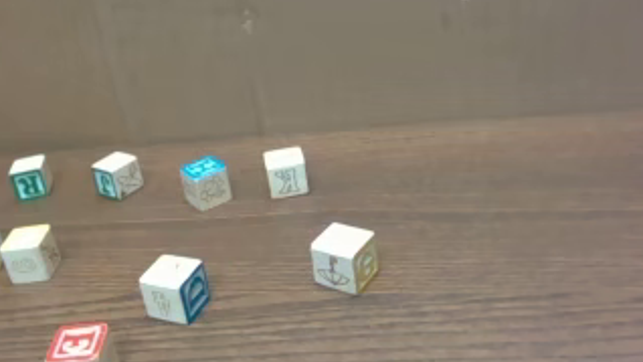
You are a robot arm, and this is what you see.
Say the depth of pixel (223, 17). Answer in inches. Seen from the camera, pixel (223, 17) lies at a depth of 23.7 in.
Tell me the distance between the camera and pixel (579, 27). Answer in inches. The camera depth at pixel (579, 27) is 22.5 in.
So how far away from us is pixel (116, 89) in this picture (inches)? The camera depth at pixel (116, 89) is 25.7 in.
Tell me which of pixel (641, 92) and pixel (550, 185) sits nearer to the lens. When pixel (641, 92) and pixel (550, 185) are compared by distance to the camera, the closer is pixel (550, 185).
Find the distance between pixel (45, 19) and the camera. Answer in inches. Along the camera's viewing axis, pixel (45, 19) is 24.6 in out.
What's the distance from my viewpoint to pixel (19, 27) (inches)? Looking through the camera, pixel (19, 27) is about 25.0 in away.
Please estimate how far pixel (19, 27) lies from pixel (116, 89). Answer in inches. Between pixel (19, 27) and pixel (116, 89), the distance is 4.7 in.
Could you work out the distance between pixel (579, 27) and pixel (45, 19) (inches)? The direct distance between pixel (579, 27) and pixel (45, 19) works out to 19.4 in.
